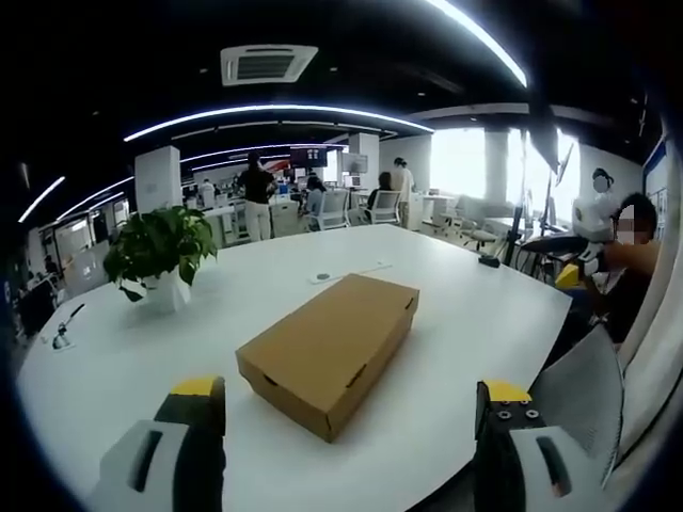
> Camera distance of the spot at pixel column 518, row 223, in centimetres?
~86.3 cm
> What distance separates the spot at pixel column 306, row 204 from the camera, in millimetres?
~2934 mm
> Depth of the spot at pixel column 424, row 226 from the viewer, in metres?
~4.396 m
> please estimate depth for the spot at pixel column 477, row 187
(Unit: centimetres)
~387.7 cm
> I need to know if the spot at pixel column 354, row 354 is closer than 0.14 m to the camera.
No
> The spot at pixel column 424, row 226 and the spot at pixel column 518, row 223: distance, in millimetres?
~3684 mm
